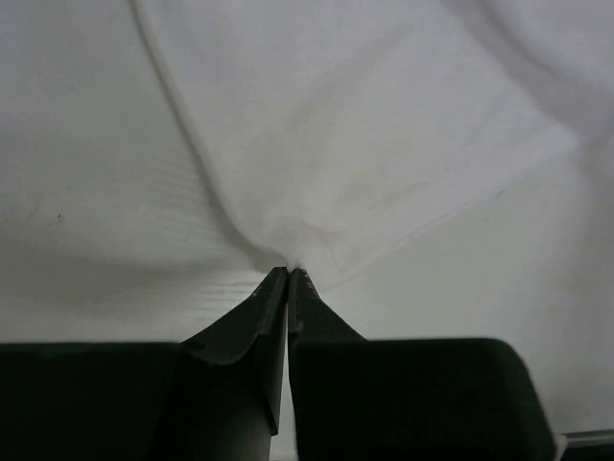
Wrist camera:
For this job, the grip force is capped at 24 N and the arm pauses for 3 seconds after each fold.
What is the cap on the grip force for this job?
The grip force is capped at 24 N.
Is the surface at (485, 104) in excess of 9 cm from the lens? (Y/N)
Y
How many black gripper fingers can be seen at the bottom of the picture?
Two
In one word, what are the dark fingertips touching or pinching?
Cloth
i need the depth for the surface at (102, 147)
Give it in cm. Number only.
13.5
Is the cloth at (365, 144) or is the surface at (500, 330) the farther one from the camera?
surface at (500, 330)
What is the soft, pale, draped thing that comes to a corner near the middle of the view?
A white cloth
